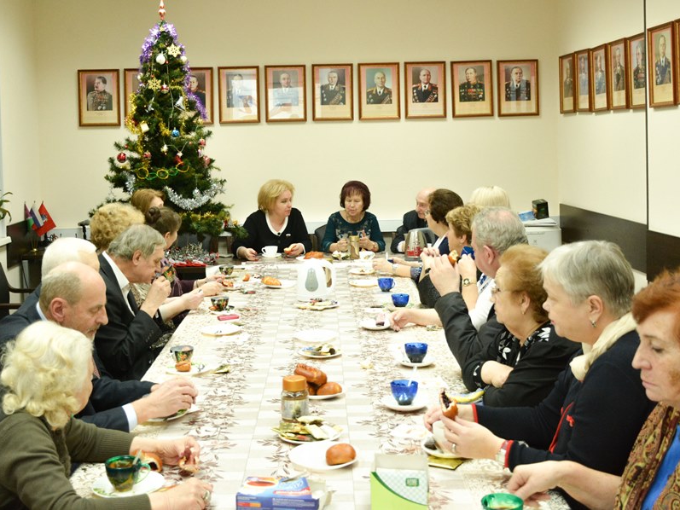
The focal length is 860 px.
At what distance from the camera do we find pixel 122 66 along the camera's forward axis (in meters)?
8.43

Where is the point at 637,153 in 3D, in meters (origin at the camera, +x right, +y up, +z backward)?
(2.22, 0.76, -6.45)

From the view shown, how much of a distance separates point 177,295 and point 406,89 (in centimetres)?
419

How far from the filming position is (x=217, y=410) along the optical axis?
2756mm

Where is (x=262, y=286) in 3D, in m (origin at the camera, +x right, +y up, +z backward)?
(-0.46, -0.19, -5.16)

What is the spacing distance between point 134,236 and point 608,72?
14.8ft

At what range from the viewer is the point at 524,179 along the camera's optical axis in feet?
28.4

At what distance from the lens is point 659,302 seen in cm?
191

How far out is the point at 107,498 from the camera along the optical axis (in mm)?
2056

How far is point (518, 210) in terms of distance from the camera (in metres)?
8.69

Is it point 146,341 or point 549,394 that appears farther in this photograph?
point 146,341

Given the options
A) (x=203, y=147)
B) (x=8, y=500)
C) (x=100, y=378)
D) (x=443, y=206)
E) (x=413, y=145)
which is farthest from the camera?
(x=413, y=145)

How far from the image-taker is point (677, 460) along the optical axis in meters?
1.97

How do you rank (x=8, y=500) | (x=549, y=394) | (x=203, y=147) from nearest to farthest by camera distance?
(x=8, y=500)
(x=549, y=394)
(x=203, y=147)

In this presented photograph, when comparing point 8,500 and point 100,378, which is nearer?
point 8,500

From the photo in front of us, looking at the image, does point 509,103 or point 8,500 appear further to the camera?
point 509,103

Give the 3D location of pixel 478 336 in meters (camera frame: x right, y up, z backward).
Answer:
(0.52, -0.30, -3.22)

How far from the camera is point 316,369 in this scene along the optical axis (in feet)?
9.58

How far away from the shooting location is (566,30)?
26.6 ft

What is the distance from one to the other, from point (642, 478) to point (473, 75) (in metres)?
6.92

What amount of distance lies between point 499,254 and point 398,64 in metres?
5.22

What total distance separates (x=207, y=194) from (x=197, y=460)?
16.8ft

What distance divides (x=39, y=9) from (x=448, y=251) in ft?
16.9
